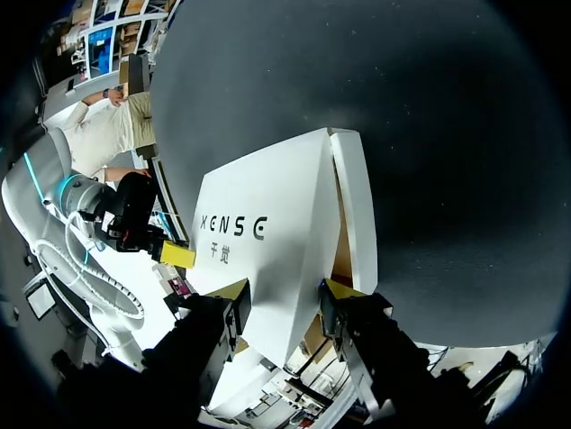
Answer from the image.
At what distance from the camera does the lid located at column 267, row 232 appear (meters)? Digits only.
0.127
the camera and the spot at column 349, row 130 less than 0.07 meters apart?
no
